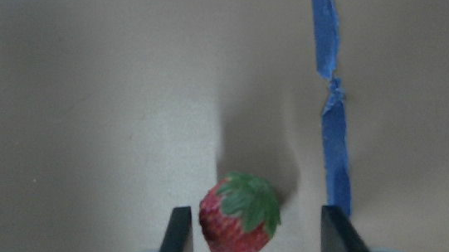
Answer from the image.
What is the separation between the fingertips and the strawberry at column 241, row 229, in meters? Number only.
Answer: 0.019
